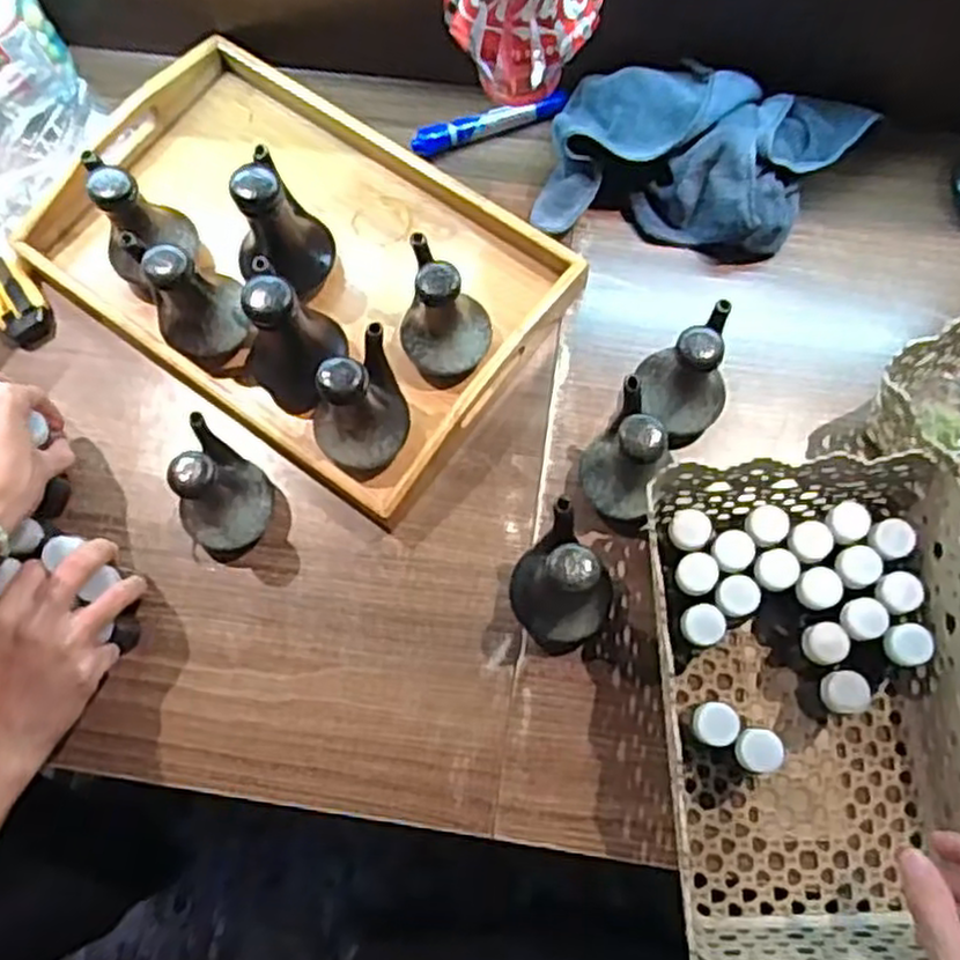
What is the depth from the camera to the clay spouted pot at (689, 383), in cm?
59.4
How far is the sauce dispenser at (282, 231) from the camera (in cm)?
63.0
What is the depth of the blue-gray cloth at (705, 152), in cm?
65.2
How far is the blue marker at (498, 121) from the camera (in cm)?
70.4
